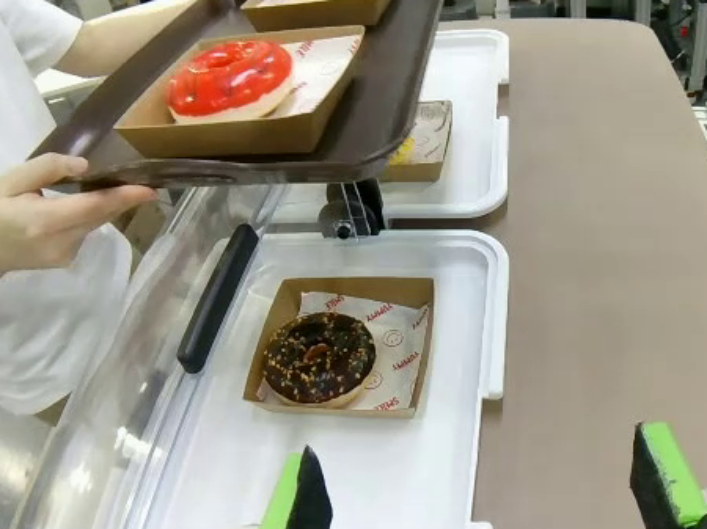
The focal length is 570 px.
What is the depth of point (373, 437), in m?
0.429
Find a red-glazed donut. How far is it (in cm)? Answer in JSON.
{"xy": [241, 79], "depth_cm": 35.1}
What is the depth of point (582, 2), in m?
2.175
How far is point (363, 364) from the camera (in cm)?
44.6
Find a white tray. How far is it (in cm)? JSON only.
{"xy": [467, 68], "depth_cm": 80.9}
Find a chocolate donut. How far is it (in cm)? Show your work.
Pixel: (321, 355)
Opposite edges: (264, 359), (374, 359)
Size in the image = 374 − 264 = 110 px
True size ≈ 9.0 cm
Distance from the camera = focal length × true size ÷ size in the image = 570 × 9.0 ÷ 110 = 46.6 cm
